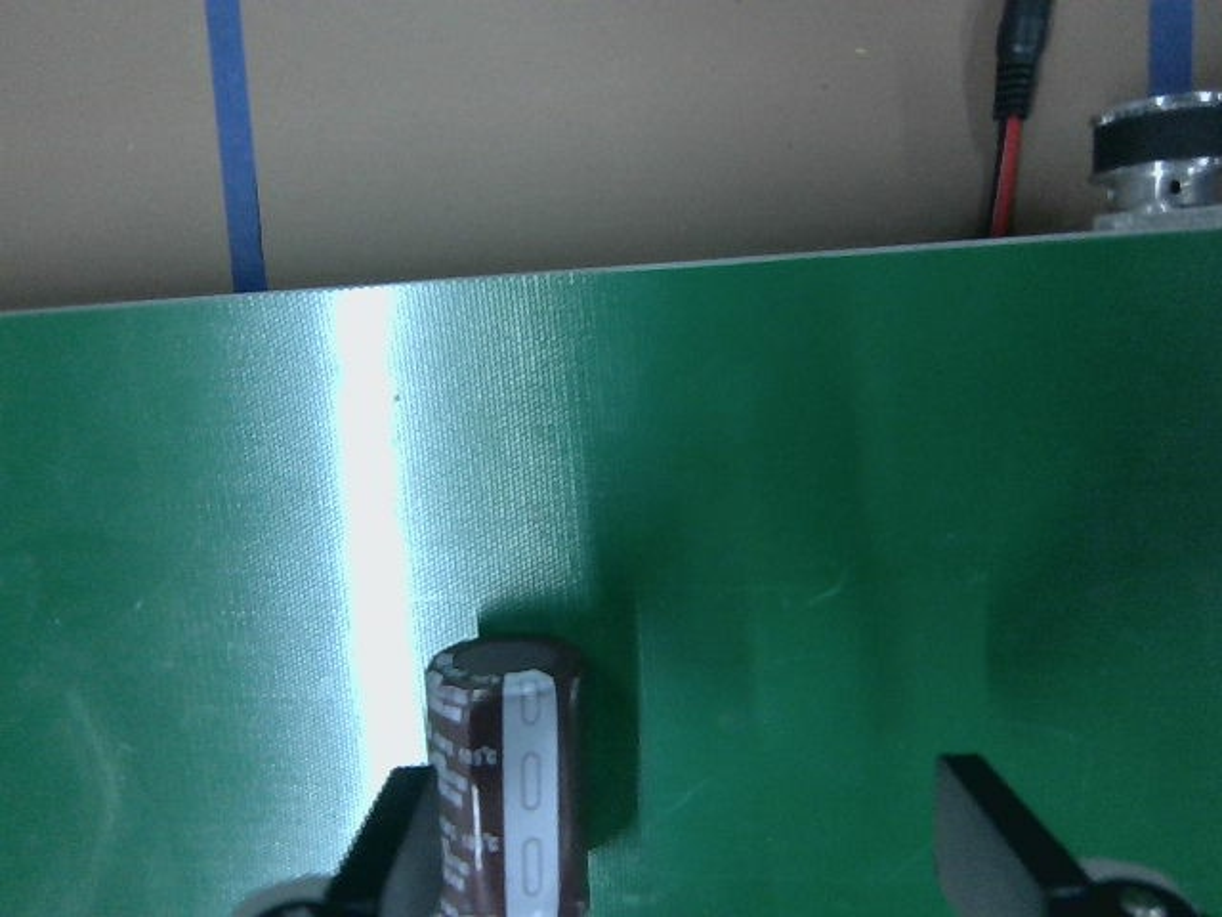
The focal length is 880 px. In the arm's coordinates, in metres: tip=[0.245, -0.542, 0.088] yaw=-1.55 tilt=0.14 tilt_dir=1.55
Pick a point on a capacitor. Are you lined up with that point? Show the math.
Capacitor: pixel (503, 696)
Where the gripper would land: (689, 733)
Gap right in the picture ≈ -0.032 m
Gap up in the picture ≈ 0.018 m
Picture right, in the arm's axes = (cos(yaw), sin(yaw)) = (cos(-1.55), sin(-1.55)) = (0.021, -1.000)
Picture up, in the arm's axes = (-sin(yaw), cos(yaw)) = (1.000, 0.021)
Move = gap right × picture right + gap up × picture up = -0.032 × (0.021, -1.000) + 0.018 × (1.000, 0.021) = (0.017, 0.032) m
Target = tip + move = (0.245, -0.542) + (0.017, 0.032) = (0.262, -0.510) m
Distance to move = √(0.017² + 0.032²) = 0.036 m
Lined up (within 0.02 m)? 0.036 ≥ 0.02, so no
